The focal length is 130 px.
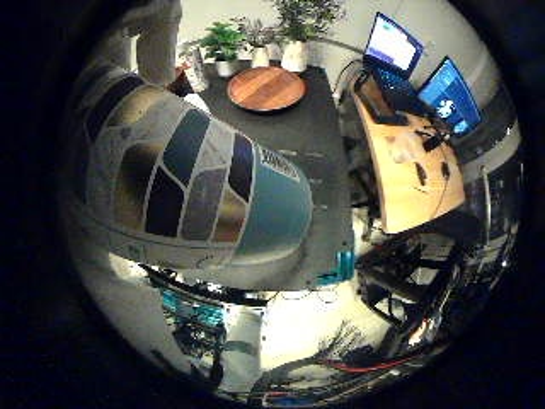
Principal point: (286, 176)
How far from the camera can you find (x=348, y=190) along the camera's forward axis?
339mm

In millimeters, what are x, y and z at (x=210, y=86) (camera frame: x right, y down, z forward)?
(-331, -362, 418)

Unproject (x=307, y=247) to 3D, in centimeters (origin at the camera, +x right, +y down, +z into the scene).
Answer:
(4.4, 18.1, 27.9)

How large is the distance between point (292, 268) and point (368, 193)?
1010 mm

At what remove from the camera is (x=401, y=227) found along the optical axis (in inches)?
12.96

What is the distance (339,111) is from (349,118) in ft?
0.386

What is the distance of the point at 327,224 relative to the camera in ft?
0.994

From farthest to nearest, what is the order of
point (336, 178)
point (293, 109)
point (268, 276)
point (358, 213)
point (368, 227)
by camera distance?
point (358, 213), point (368, 227), point (293, 109), point (336, 178), point (268, 276)

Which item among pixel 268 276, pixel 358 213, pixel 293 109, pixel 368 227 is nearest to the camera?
pixel 268 276

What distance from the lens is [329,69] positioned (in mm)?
591

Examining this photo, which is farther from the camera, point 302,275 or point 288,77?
point 288,77

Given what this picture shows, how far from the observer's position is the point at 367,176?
3.784ft

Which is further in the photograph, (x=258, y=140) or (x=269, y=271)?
(x=258, y=140)

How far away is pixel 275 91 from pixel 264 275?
528 millimetres

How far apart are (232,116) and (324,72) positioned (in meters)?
0.513

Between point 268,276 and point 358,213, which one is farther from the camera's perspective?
point 358,213

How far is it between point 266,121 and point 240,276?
0.432m

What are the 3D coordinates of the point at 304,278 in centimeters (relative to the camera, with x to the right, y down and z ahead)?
(3.6, 25.5, 25.1)

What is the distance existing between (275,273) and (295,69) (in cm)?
67.9

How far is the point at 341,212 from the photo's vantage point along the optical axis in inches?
12.48

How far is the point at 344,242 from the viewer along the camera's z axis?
0.961 ft

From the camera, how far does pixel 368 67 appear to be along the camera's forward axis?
350mm

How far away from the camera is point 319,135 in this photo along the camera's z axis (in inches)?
15.29
